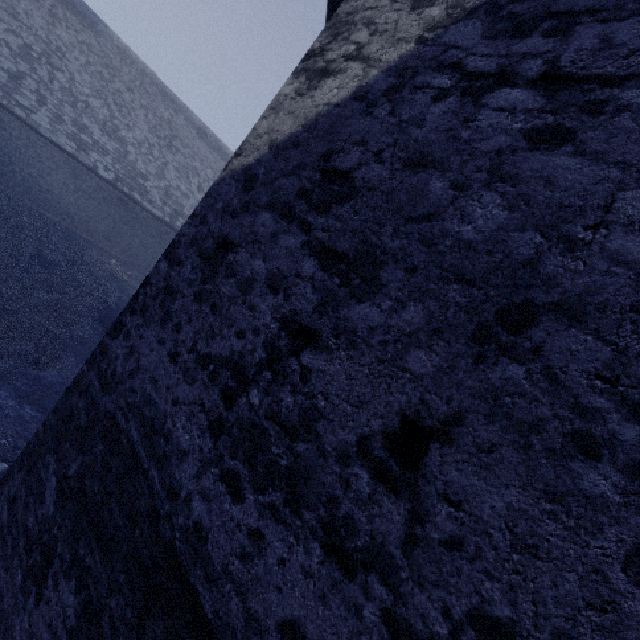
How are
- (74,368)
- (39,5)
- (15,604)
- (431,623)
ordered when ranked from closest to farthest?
1. (431,623)
2. (15,604)
3. (74,368)
4. (39,5)

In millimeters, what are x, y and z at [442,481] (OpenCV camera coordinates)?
(498, 667, 1704)

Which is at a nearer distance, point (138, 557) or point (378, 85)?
point (138, 557)

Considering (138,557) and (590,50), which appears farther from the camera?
(138,557)

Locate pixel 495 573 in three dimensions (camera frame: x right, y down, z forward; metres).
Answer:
(0.63, 0.91, 1.48)

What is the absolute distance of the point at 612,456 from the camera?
1442 millimetres

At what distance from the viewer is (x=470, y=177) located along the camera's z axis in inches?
91.3

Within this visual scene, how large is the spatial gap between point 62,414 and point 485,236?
3.93m

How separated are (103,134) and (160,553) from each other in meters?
23.3

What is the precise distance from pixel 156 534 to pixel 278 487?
995 millimetres

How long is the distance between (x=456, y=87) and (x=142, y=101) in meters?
26.0

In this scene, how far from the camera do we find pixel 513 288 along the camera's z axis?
1908 millimetres

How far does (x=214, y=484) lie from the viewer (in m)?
2.39

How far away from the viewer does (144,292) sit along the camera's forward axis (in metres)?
3.93

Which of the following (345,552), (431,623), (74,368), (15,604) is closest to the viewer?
(431,623)

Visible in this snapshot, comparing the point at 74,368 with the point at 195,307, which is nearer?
the point at 195,307

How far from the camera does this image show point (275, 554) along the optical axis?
6.51 ft

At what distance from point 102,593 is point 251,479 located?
55.7 inches

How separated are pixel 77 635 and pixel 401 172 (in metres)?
3.60

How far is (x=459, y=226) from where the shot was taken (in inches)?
87.4

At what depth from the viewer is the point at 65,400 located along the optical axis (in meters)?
3.97

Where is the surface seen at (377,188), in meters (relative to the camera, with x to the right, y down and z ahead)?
(0.35, -0.79, 2.70)

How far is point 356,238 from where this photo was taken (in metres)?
2.61
